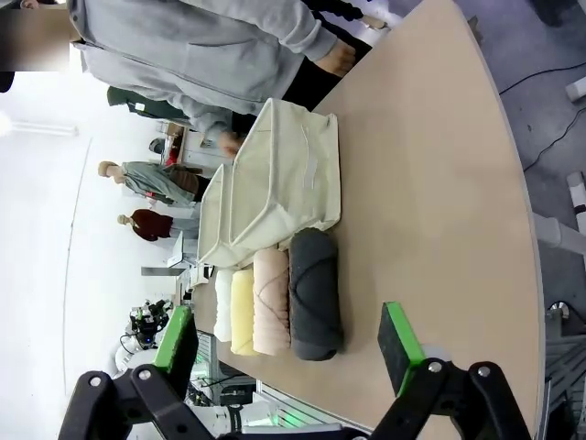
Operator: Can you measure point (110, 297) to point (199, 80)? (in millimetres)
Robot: About 4699 millimetres, straight-line.
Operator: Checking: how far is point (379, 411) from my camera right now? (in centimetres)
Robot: The depth is 39.7 centimetres.
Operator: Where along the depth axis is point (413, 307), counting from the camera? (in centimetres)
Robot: 38.0 centimetres, roughly.
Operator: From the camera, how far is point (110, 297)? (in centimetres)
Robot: Looks like 438.7 centimetres.
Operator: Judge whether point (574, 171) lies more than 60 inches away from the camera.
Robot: nope
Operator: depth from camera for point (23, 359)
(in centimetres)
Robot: The camera is 334.3 centimetres from point (23, 359).
